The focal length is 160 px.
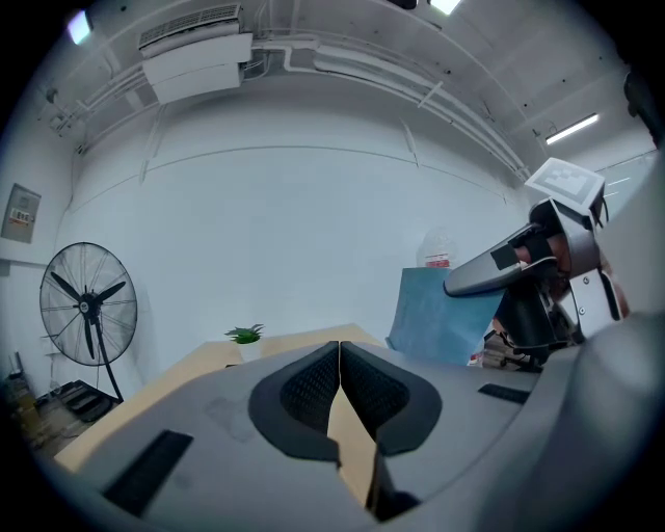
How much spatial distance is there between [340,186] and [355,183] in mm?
136

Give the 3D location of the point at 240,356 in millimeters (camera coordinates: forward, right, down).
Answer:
(611, -449, 428)

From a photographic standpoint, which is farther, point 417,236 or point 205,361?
point 417,236

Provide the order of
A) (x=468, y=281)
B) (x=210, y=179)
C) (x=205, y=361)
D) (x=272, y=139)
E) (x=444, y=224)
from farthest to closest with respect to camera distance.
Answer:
(x=444, y=224), (x=272, y=139), (x=210, y=179), (x=205, y=361), (x=468, y=281)

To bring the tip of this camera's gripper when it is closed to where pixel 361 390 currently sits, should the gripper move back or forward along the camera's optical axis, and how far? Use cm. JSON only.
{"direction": "back", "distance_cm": 3.3}

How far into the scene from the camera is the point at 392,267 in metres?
1.137

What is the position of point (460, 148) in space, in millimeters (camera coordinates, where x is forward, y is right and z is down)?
(1685, 1903, -1804)

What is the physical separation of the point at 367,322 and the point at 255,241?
0.919 m

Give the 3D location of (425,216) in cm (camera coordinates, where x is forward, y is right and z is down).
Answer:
(127.8, 80.5, -44.5)

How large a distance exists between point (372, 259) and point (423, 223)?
2.043 ft

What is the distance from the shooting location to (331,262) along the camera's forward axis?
1027mm

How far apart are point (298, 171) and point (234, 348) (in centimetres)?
120.5

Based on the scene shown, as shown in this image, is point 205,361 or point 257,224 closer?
point 205,361

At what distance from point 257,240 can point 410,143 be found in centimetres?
180.4

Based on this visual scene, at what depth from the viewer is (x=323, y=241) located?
1026 millimetres

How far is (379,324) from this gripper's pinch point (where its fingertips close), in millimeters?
1075

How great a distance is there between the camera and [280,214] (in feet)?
3.182

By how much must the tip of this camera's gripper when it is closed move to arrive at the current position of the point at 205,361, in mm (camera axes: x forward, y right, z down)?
(427, -615, 390)

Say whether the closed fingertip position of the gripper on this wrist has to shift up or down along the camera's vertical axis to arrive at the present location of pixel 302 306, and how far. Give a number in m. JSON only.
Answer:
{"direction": "down", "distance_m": 0.199}

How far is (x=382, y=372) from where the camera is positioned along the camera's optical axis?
0.064 m

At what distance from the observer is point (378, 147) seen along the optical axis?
1.241 meters

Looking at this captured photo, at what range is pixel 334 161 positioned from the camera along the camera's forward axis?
43.58 inches

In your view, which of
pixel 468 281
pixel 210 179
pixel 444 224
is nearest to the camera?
pixel 468 281

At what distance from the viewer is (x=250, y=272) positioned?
2.942ft

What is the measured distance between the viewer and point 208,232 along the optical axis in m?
0.844

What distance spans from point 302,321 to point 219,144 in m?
1.494

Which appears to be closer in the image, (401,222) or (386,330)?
(386,330)
